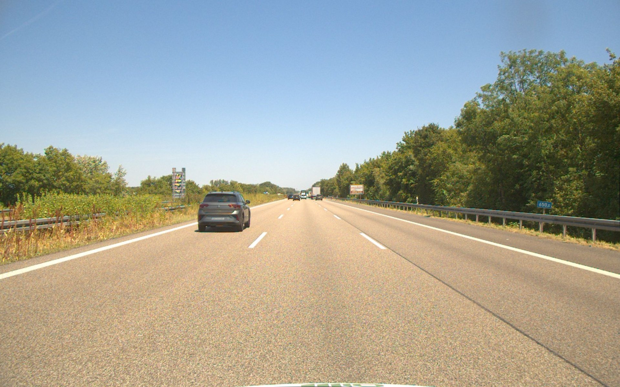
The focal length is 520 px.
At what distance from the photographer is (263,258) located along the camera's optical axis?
12.2 m

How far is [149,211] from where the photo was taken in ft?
80.7

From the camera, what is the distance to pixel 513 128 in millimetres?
30699

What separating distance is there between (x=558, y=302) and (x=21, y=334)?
6936 millimetres

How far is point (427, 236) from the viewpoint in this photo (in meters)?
19.0

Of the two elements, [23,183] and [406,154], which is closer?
[23,183]

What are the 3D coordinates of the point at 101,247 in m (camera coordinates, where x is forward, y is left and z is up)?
(14.55, 5.96, -1.52)

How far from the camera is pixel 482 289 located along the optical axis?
331 inches

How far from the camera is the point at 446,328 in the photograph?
19.6 feet

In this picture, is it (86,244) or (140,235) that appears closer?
(86,244)

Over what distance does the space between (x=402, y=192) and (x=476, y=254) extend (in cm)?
5229

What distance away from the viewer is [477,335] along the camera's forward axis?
566 centimetres

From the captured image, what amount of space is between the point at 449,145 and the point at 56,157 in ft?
166

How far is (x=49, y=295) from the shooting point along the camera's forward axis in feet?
25.2

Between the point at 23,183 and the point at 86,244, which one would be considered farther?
the point at 23,183

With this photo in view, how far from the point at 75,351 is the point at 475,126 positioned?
32524 mm

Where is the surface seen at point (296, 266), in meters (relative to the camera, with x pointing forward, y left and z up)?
(10.87, 0.38, -1.52)

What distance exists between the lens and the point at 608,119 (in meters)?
21.9

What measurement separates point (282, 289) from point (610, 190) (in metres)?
20.0

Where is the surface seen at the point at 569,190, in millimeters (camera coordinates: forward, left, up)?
(28130, -13707, -27)

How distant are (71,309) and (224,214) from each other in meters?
11.5

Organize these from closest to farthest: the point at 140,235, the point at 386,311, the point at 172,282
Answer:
the point at 386,311 < the point at 172,282 < the point at 140,235

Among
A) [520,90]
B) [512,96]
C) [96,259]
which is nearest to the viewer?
[96,259]
